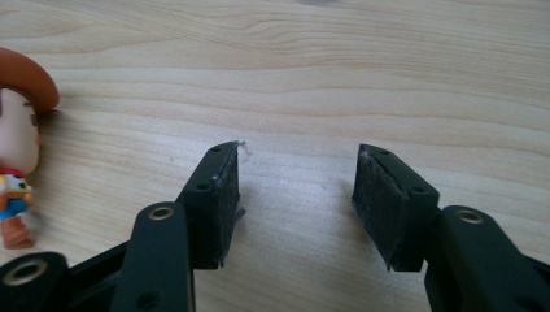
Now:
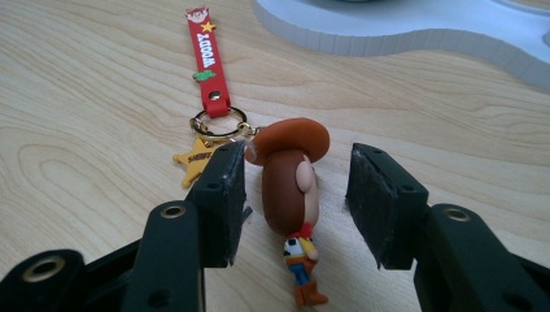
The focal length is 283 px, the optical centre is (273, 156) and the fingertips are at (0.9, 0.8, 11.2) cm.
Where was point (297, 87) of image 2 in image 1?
[67, 34]
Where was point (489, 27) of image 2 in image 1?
out of view
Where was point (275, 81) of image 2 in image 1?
[42, 31]
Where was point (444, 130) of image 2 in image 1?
[212, 51]
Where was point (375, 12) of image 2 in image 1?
out of view
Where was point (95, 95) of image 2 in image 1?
out of view
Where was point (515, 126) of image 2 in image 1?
[279, 37]
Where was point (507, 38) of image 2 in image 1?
out of view
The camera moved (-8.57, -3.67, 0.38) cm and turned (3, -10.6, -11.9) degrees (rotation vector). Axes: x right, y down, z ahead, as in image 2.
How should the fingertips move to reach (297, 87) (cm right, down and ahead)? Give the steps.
In image 1: (67, 34)
Lens distortion: small
Without the rotation = (67, 34) rotated by (-3, 10.6, 11.9) degrees = (165, 32)
Disparity in x = 165 − 297 = -132 px
Pixels from centre = 165 − 273 = -108 px
Depth = (focal length × move right − pixels from centre × move ahead) ÷ disparity = (283 × (-8.57) − (-108) × 0.38) ÷ (-132) = (-2425.31 − (-41.04)) ÷ (-132) = -2384.27 ÷ (-132) = 18.1 cm
Right of the camera = (x − centre x) × depth ÷ focal length = (297 − 273) × 18.1 ÷ 283 = 1.5 cm
Down from the camera = (y − centre y) × depth ÷ focal length = (87 − 156) × 18.1 ÷ 283 = -4.4 cm
From the fingertips = (right, down, depth) − fingertips = (1.5, -4.4, 18.1) − (0.9, 0.8, 11.2) = (0.6, -5.2, 6.9) cm
Between the fingers? no
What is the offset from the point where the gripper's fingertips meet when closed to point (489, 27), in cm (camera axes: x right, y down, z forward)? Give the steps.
In image 1: out of view, so can't triangulate
Depth ≈ 17.7 cm
Right of the camera ≈ 13.7 cm
Down from the camera ≈ -8.1 cm
From the fingertips = (right, down, depth) − fingertips = (13.7, -8.1, 17.7) − (0.9, 0.8, 11.2) = (12.8, -8.9, 6.5) cm
Between the fingers? no
